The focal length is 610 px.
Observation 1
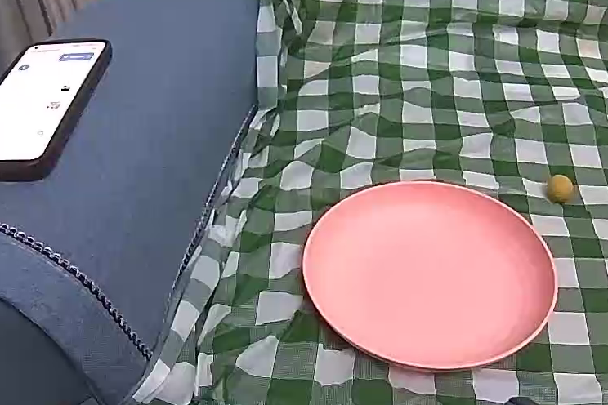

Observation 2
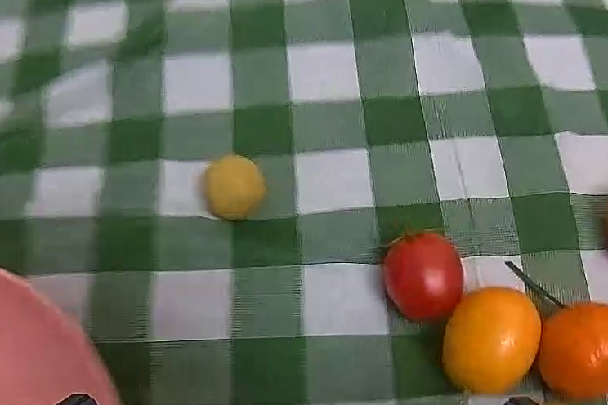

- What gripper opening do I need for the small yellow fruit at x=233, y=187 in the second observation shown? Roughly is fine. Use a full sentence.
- To grasp the small yellow fruit at x=233, y=187 in the second observation shown, the gripper must open about 1 in.
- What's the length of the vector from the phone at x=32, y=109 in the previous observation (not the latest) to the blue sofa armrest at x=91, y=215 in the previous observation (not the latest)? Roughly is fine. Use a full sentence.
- Taking depth into account, the phone at x=32, y=109 in the previous observation (not the latest) and the blue sofa armrest at x=91, y=215 in the previous observation (not the latest) are 4 in apart.
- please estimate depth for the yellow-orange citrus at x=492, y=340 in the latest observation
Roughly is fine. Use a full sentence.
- The yellow-orange citrus at x=492, y=340 in the latest observation is at a depth of 8 in.
